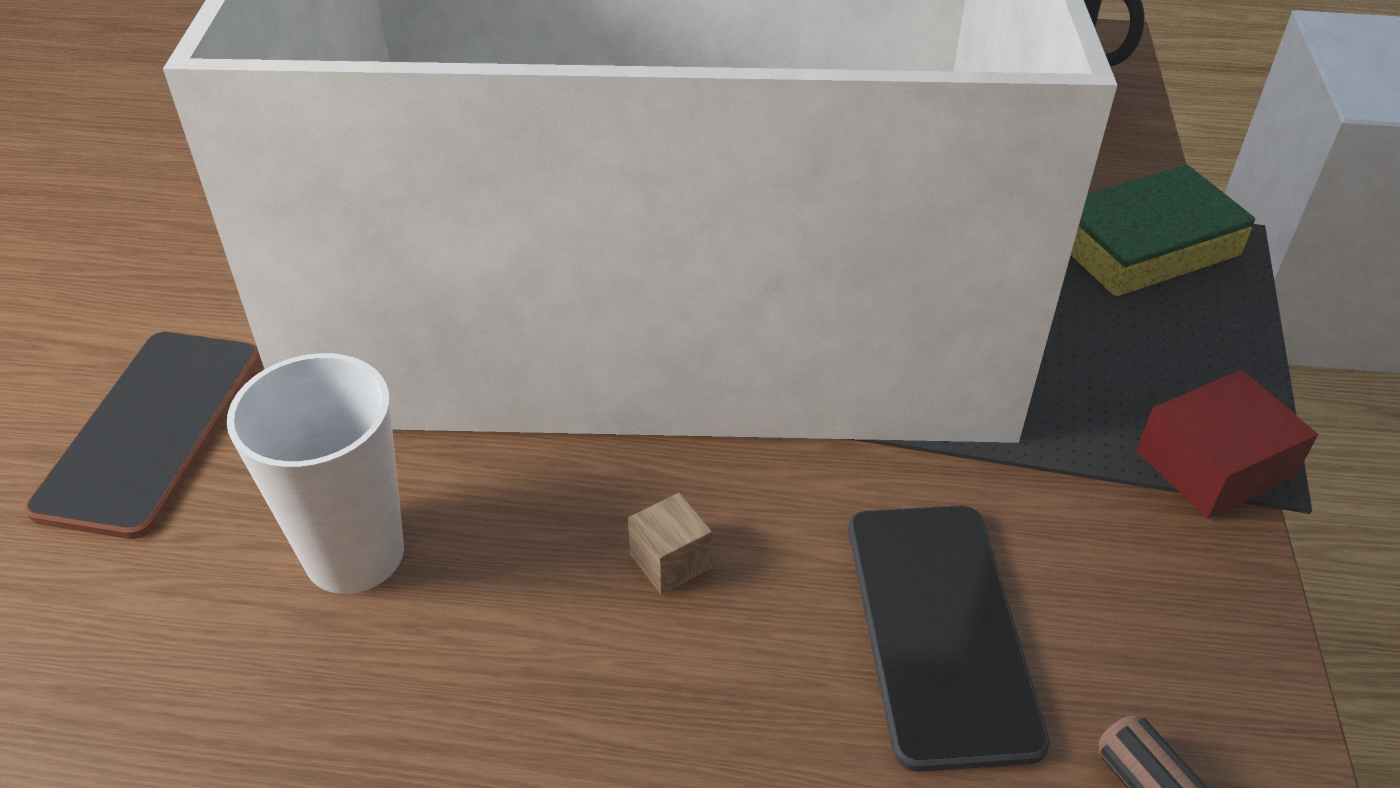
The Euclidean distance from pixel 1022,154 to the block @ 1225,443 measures 20 cm.
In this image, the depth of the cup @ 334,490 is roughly 54 cm.
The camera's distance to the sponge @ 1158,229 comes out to 76 cm.
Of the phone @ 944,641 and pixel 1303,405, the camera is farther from pixel 1303,405.
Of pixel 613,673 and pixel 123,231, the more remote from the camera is pixel 123,231.
